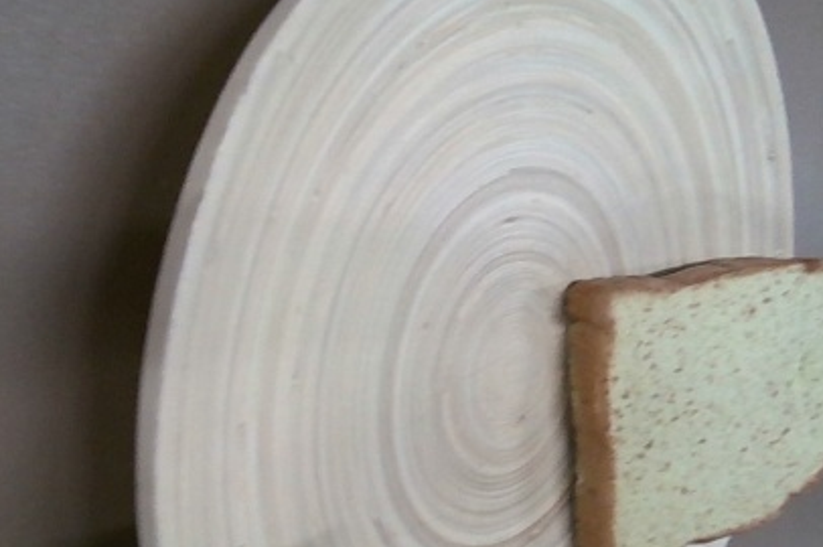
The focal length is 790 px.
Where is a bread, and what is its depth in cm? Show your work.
Location: (708, 371)
Opposite edges: (705, 264), (718, 535)
Size in pixels = sqrt((718 - 705)**2 + (535 - 264)**2) = 271 px
Actual size ~ 10.7 cm
Depth = focal length * actual size / size in pixels = 790 * 10.7 / 271 = 31.2 cm
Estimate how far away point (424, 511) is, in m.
0.238
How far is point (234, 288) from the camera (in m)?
0.156
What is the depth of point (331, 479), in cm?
20.3
